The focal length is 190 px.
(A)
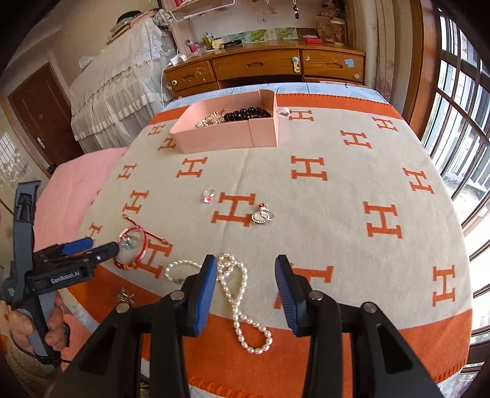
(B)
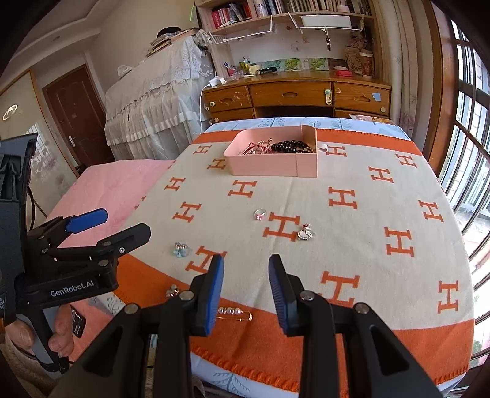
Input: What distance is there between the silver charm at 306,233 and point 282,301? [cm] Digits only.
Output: 17.2
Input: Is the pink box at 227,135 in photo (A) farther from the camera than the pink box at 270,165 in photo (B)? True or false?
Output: false
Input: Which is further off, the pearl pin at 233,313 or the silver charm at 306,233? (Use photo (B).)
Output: silver charm
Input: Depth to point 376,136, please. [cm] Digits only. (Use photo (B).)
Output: 37.0
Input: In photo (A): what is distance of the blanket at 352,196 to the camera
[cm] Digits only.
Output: 19.3
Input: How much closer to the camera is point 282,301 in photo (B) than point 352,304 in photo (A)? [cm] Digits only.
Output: 5.4
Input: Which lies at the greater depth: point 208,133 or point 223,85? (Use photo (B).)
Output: point 223,85
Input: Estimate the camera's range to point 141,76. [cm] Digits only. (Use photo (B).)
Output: 119.1
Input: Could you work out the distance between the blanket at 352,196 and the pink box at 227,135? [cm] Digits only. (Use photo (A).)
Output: 19.3
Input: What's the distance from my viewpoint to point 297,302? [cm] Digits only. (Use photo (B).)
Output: 7.4
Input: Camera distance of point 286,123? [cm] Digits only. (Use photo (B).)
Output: 51.3
